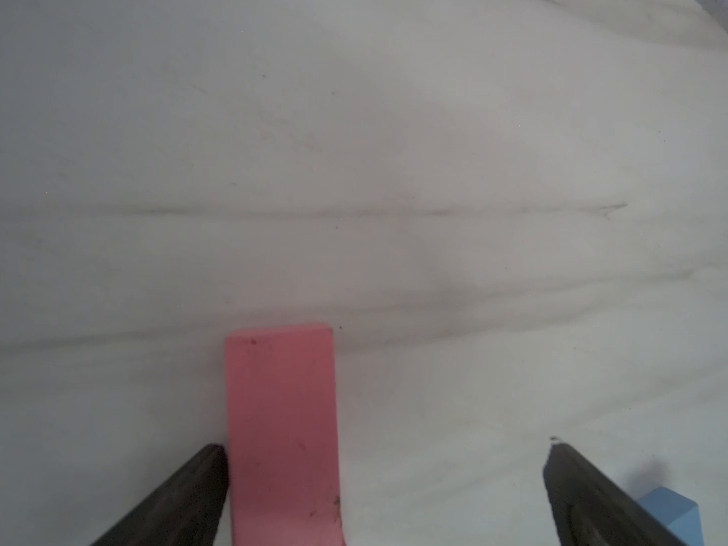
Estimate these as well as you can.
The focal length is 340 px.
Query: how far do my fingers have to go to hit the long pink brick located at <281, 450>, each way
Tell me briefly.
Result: Move the gripper 1.1 inches left, 0.3 inches up and 0.1 inches back.
